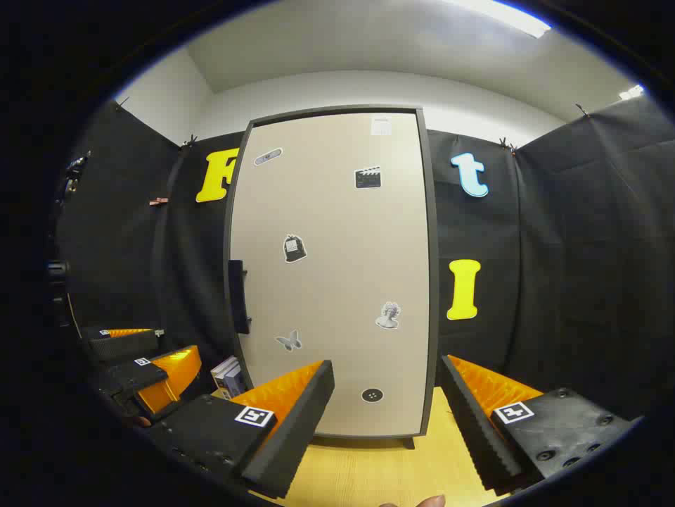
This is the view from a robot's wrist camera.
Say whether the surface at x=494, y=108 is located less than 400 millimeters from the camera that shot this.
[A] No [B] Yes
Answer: A
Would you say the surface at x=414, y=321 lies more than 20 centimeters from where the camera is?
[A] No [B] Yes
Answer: B
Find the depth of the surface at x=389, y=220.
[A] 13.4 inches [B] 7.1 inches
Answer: A
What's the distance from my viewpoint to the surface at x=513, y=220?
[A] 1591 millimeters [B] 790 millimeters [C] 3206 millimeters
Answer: B
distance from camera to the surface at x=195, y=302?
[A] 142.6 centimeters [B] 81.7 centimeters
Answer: B
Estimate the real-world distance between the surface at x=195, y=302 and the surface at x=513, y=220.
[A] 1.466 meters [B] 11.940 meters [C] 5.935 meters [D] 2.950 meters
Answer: A
